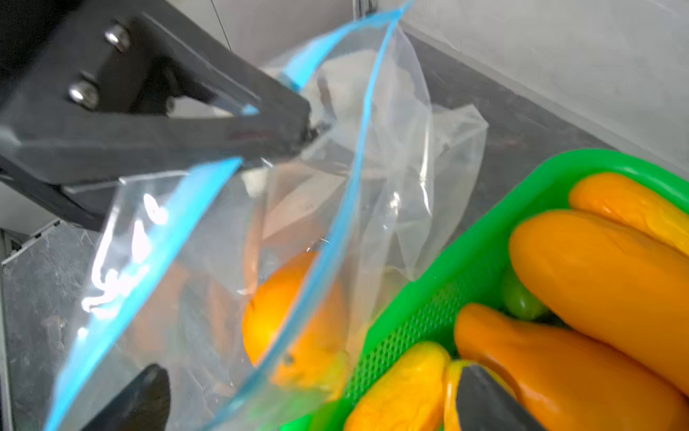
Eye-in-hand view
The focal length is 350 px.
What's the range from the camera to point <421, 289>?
28.4 centimetres
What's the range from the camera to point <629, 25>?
37.7 centimetres
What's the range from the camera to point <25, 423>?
36.1 centimetres
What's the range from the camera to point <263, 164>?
10.8 centimetres
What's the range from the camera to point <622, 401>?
26.2 centimetres
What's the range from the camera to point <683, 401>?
26.7 centimetres
